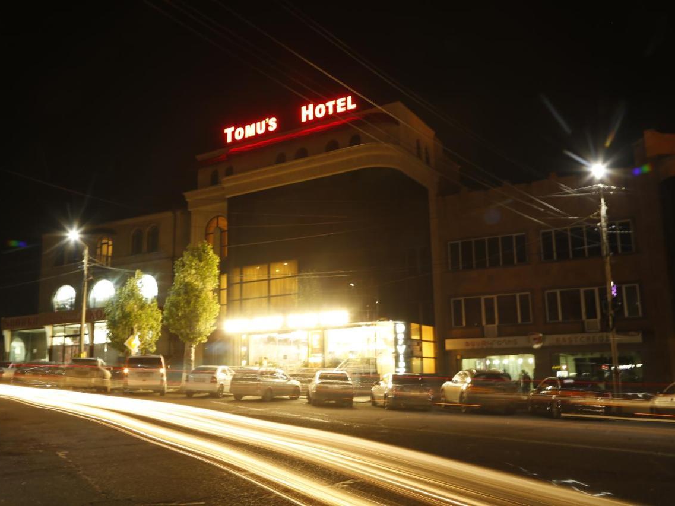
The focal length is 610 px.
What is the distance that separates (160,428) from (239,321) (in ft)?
87.5

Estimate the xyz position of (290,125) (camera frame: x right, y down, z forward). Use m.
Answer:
(-3.40, -9.23, 44.18)

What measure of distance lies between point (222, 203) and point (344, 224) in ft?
40.7

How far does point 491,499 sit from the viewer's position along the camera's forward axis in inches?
290

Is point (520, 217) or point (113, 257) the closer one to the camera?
point (520, 217)

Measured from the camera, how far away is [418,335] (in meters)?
35.2

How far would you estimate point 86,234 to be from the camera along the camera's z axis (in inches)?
2085

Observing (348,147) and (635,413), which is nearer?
(635,413)

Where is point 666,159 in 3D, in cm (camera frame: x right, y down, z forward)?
(1673, -477, 3149)

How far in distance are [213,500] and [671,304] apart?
97.2 feet

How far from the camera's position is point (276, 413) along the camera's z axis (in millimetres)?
18884

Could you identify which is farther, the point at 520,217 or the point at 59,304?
the point at 59,304

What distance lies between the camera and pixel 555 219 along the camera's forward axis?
3460cm

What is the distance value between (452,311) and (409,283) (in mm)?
3043

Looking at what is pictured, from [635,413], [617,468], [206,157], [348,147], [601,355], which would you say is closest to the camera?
[617,468]

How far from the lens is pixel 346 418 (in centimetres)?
1785

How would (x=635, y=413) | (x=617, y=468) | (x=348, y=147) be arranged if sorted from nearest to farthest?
1. (x=617, y=468)
2. (x=635, y=413)
3. (x=348, y=147)

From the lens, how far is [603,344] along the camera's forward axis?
3214 cm

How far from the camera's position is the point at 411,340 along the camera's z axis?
1332 inches

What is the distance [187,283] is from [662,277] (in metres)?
25.9

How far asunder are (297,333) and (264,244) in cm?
763

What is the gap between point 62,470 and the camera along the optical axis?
9.20 meters

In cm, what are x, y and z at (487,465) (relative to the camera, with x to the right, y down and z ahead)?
(239, 340, 985)
